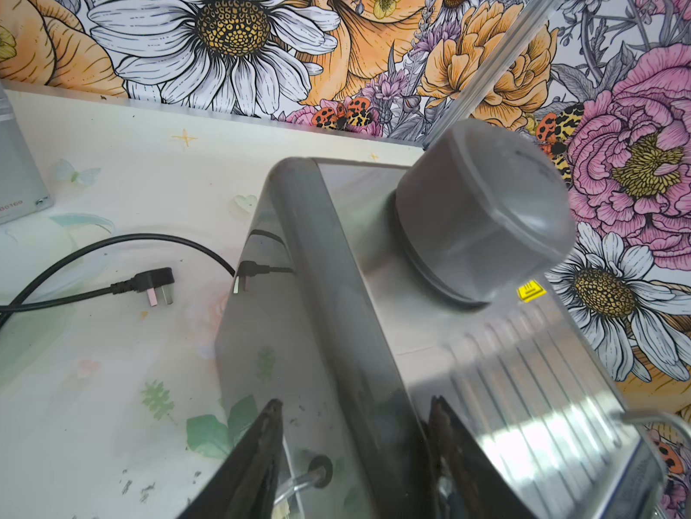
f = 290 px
The surface at (577, 203) is at a depth of 58.0cm.
The surface at (169, 116) is at a depth of 46.9cm.
The surface at (525, 348) is at a depth of 14.3cm.
The surface at (235, 45) is at a depth of 46.3cm.
The surface at (560, 444) is at a depth of 12.3cm.
The surface at (112, 346) is at a depth of 29.9cm.
Relative to the camera, the surface at (378, 220) sits at a depth of 14.1cm.
